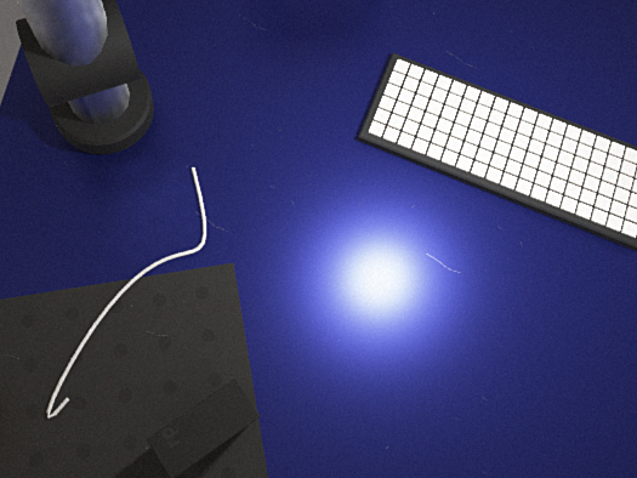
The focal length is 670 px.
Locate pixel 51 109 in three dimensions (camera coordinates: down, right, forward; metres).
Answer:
(-0.153, -0.315, 0.761)

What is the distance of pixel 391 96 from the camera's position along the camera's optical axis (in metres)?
0.837

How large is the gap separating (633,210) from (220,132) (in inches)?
20.05

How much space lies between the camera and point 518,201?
0.828 metres

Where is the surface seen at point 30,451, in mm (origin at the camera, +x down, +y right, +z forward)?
(223, -302, 692)

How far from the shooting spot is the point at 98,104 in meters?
0.718

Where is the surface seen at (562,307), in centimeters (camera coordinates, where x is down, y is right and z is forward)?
(7.9, 28.3, 80.7)

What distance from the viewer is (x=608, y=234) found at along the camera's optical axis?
0.825m

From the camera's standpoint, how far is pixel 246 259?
77.6 centimetres

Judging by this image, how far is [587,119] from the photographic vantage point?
0.880m

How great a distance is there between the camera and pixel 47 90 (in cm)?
63.7

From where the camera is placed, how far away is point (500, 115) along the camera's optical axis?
2.780 ft

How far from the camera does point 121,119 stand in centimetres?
76.6
